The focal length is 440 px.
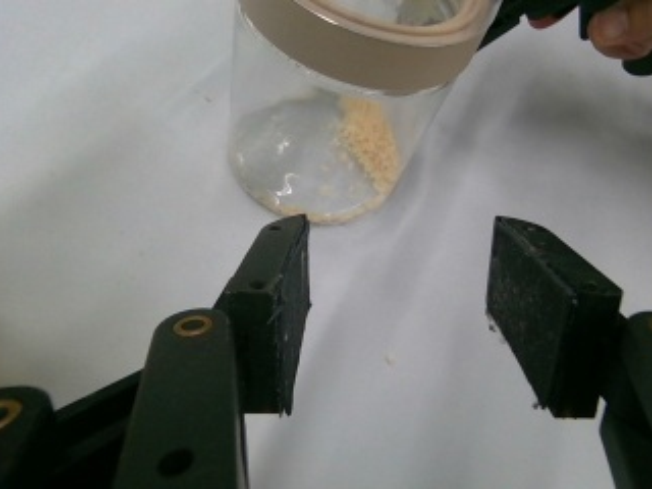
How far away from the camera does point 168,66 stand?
0.218 metres

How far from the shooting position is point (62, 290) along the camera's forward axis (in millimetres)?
158

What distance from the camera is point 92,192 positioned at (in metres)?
0.178

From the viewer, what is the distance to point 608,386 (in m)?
0.070

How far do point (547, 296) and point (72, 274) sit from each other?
15.4cm

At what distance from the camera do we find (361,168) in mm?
168

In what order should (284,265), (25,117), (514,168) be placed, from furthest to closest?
(514,168) → (25,117) → (284,265)

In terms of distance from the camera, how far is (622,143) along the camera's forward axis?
26.8cm

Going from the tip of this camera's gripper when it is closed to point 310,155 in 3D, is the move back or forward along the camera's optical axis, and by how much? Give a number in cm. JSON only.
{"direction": "forward", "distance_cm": 5.0}

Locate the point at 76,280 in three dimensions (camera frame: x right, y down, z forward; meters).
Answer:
(-0.087, 0.013, 0.161)

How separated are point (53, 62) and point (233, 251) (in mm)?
122

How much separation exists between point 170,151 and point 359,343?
0.115 m

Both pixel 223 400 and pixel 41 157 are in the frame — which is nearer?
pixel 223 400

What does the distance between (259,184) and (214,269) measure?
0.039 m

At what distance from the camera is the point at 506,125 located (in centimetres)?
25.2

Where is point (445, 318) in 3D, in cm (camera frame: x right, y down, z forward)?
(5.1, 3.1, 18.4)

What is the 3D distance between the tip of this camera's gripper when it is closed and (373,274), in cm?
7.5

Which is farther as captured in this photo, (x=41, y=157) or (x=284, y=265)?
(x=41, y=157)

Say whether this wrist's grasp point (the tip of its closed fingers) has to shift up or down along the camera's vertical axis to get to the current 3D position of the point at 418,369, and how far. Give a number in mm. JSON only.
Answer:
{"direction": "down", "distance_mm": 41}

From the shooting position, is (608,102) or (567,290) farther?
(608,102)

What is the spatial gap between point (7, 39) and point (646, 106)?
378 millimetres

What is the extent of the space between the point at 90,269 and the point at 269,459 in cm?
9.2

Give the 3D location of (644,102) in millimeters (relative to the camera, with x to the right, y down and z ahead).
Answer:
(227, -101, 297)

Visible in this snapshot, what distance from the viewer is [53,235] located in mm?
167

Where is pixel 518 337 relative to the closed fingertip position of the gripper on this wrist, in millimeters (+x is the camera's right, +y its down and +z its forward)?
(21, 11, -27)

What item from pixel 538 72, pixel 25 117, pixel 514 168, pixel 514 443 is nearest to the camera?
pixel 514 443

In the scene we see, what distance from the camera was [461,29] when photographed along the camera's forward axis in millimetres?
128
